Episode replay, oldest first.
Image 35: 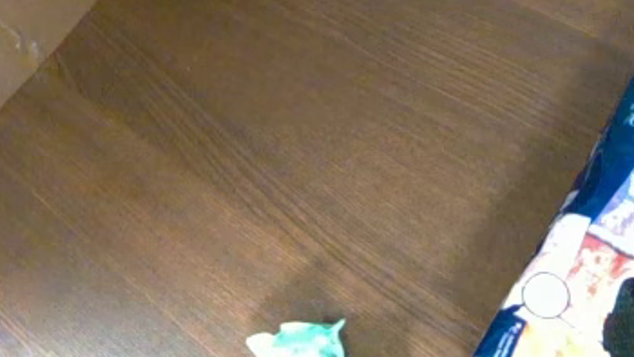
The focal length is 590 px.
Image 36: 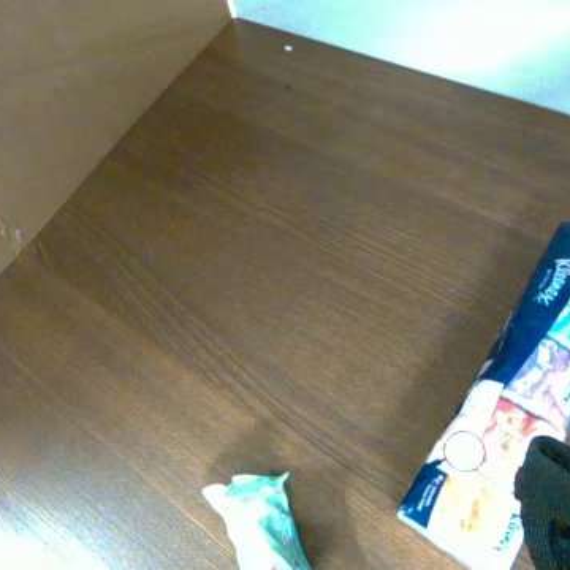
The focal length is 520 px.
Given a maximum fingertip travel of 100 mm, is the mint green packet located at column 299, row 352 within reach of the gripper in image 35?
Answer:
no
